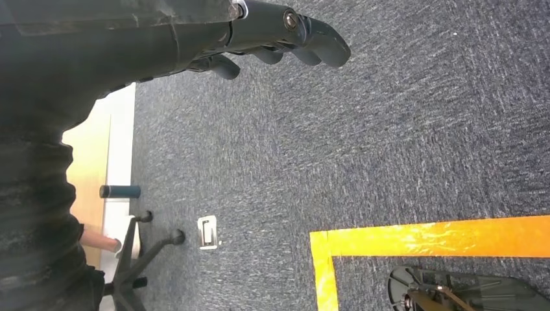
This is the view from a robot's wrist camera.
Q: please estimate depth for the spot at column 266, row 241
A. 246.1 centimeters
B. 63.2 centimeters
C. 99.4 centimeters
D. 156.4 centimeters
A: C. 99.4 centimeters
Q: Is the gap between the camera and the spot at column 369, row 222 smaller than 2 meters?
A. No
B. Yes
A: B. Yes
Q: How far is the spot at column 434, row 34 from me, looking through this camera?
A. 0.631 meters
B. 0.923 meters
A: A. 0.631 meters
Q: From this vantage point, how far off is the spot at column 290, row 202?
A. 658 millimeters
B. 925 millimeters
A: B. 925 millimeters
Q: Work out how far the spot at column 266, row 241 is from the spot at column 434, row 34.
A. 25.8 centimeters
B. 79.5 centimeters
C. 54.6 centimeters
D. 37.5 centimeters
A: B. 79.5 centimeters
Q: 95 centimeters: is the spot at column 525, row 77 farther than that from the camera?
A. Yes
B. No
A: B. No
